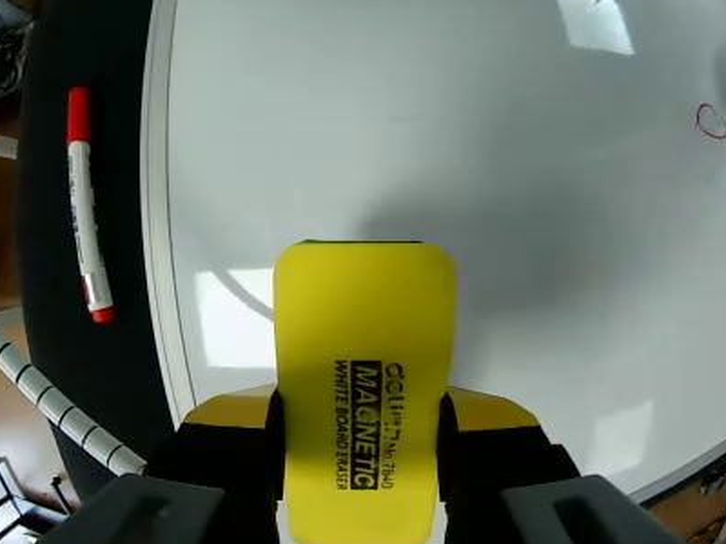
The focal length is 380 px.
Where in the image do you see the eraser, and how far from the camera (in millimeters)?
(365, 401), 97 millimeters

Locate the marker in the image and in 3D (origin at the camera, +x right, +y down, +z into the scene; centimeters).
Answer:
(84, 205), at (-16.0, -3.3, 17.5)

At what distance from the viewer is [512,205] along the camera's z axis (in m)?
0.17

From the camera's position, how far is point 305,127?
173mm

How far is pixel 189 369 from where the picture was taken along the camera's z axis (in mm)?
186

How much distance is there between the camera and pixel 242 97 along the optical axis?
171 millimetres

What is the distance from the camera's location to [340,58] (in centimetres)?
16.9

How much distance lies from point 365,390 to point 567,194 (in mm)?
146

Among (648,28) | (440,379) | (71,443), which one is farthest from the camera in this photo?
(71,443)

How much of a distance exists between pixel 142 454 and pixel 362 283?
21.2 centimetres

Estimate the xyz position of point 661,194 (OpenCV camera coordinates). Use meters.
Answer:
(0.177, -0.039, 0.172)

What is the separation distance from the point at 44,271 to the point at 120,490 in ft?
0.73

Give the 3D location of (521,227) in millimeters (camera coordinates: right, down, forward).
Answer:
(78, -20, 176)

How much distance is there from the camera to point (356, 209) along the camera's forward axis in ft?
0.58

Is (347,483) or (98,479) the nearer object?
(347,483)

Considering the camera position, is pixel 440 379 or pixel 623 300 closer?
pixel 440 379

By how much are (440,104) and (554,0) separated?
0.352 feet

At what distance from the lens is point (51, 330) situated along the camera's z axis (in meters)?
0.20

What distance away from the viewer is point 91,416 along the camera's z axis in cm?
19.9
